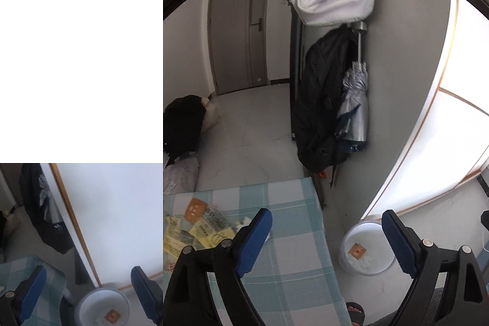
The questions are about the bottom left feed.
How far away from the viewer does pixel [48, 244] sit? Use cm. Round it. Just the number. 54
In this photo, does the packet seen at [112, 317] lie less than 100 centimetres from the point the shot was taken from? yes
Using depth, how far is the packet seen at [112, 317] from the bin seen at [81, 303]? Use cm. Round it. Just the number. 22
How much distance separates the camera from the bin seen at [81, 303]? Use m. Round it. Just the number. 0.47
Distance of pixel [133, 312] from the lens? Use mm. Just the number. 552
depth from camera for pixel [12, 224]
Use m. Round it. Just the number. 1.49
